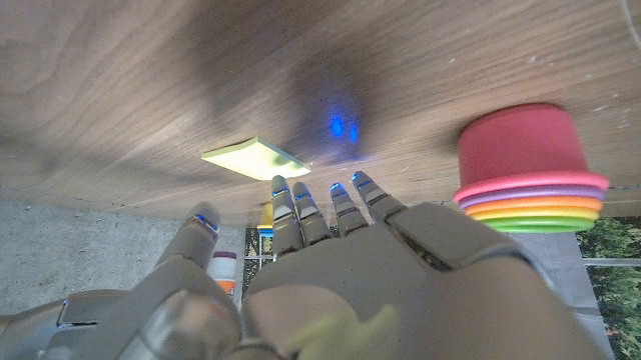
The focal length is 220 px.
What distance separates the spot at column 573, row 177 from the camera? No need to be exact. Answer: 11 centimeters
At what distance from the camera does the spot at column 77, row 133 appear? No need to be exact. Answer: 19 centimeters
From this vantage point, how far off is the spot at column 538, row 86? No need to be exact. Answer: 11 centimeters
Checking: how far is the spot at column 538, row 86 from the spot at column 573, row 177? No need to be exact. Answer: 4 centimeters
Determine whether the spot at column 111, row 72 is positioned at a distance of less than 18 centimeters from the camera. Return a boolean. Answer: True
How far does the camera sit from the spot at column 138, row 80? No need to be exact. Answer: 12 centimeters
